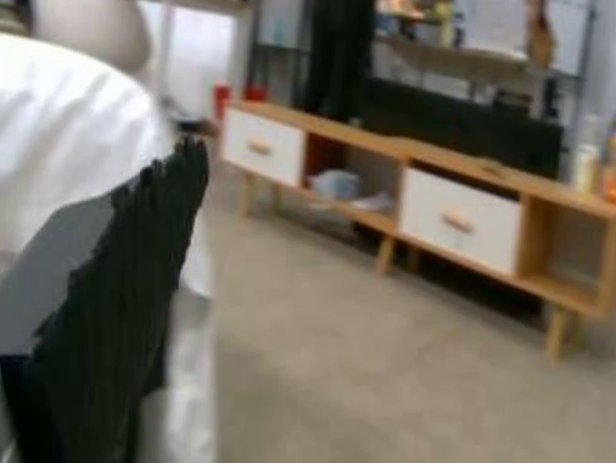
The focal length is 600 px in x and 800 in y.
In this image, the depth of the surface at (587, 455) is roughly 1.296 meters.
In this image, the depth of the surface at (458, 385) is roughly 1.519 meters.
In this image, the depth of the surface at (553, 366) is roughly 1.688 meters.
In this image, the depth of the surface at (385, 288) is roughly 2.060 meters.
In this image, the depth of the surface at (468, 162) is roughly 1.912 meters.
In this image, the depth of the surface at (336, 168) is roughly 2.369 meters.
